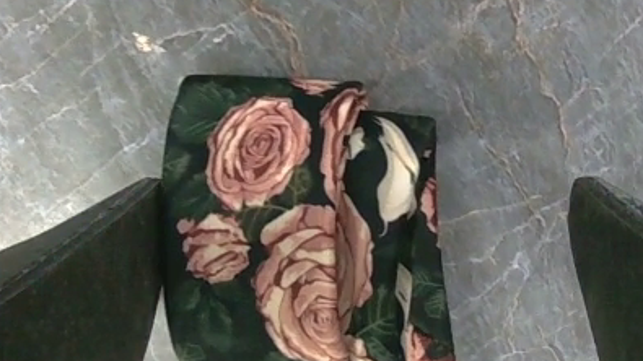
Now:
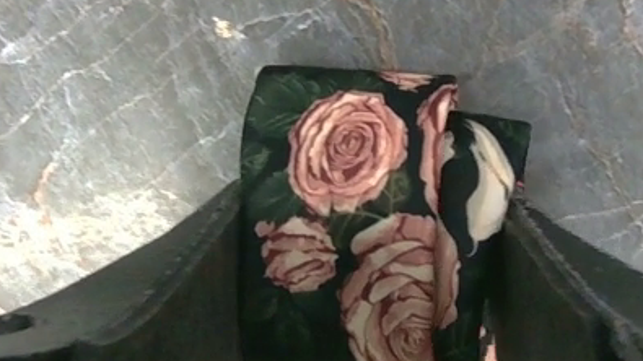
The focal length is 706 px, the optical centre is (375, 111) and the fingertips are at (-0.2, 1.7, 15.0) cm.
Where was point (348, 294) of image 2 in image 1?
[261, 281]
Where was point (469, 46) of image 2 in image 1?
[373, 55]
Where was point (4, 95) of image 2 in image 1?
out of view
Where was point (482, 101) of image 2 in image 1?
[387, 104]
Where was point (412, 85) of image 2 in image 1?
[319, 90]
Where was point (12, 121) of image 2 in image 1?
out of view
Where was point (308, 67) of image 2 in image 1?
[225, 76]
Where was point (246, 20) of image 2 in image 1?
[165, 35]
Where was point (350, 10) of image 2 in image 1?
[261, 24]
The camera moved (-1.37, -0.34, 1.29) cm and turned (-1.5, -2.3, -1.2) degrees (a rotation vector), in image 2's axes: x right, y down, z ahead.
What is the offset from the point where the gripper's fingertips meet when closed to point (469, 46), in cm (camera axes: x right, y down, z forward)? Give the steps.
Match in image 1: (373, 55)
Lens distortion: small
Without the rotation = (373, 55) rotated by (1.5, 2.3, 1.2) degrees = (403, 37)
Shift in x = 403 - 469 = -66 px
Pixels from centre = 403 - 375 = 28 px
Depth = (focal length × move right - pixels from centre × move ahead) / shift = (706 × (-1.37) - 28 × 1.29) / (-66) = (-967.22 - 36.12) / (-66) = -1003.34 / (-66) = 15.2 cm
Right of the camera = (x - centre x) × depth / focal length = (469 - 375) × 15.2 / 706 = 2.0 cm
Down from the camera = (y - centre y) × depth / focal length = (46 - 111) × 15.2 / 706 = -1.4 cm
Offset = (right, down, depth) - fingertips = (2.0, -1.4, 15.2) - (-0.2, 1.7, 15.0) = (2.2, -3.1, 0.2) cm
Between the fingers? no
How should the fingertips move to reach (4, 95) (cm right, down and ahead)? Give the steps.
Match in image 1: out of view, so can't triangulate
Depth by eye ≈ 14.5 cm
Right of the camera = (x - centre x) × depth / focal length = (4 - 375) × 14.5 / 706 = -7.6 cm
Down from the camera = (y - centre y) × depth / focal length = (95 - 111) × 14.5 / 706 = -0.3 cm
Offset = (right, down, depth) - fingertips = (-7.6, -0.3, 14.5) - (-0.2, 1.7, 15.0) = (-7.4, -2.0, -0.5) cm
Between the fingers? no
